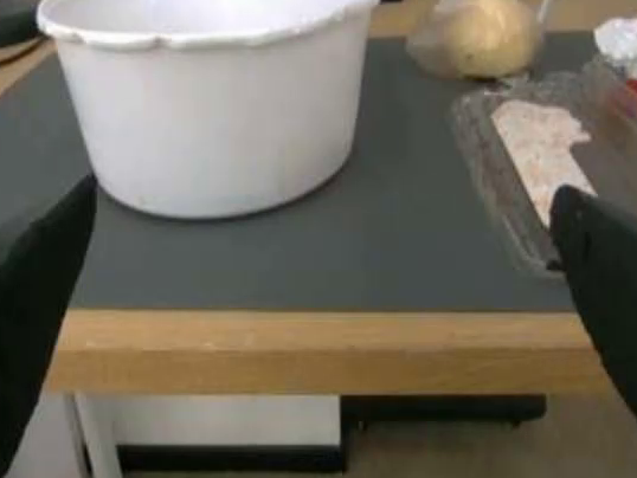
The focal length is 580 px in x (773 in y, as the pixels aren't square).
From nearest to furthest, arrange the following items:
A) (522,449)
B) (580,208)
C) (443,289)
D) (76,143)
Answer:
(580,208) < (443,289) < (76,143) < (522,449)

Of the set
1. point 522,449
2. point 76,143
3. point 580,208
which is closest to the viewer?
point 580,208

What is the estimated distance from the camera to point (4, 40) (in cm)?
59.7

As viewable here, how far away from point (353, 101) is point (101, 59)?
0.149 metres

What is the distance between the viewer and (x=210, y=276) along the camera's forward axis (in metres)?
0.294

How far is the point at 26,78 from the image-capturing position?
514 millimetres

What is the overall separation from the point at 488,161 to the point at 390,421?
100.3 cm

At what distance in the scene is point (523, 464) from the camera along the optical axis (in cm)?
123.9

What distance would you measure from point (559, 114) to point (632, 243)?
0.353 meters

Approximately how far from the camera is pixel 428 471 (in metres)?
1.233

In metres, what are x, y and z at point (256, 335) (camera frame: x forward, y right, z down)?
(0.260, -0.028, 0.032)

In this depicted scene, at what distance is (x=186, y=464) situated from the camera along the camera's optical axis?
125.5cm

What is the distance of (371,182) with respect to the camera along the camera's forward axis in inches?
14.56

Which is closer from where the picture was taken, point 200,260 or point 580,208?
point 580,208

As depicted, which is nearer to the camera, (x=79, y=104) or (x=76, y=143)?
(x=79, y=104)

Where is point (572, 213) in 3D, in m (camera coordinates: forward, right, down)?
(0.116, 0.050, -0.004)

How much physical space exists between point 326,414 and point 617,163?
922 millimetres

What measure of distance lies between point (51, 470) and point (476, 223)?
118.5 centimetres

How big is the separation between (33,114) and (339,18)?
28.4 cm

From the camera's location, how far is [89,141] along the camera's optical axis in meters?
0.335

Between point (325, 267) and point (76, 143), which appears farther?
point (76, 143)

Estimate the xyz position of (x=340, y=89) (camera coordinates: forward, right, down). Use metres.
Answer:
(0.331, 0.012, -0.065)

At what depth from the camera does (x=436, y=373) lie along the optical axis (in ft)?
0.862
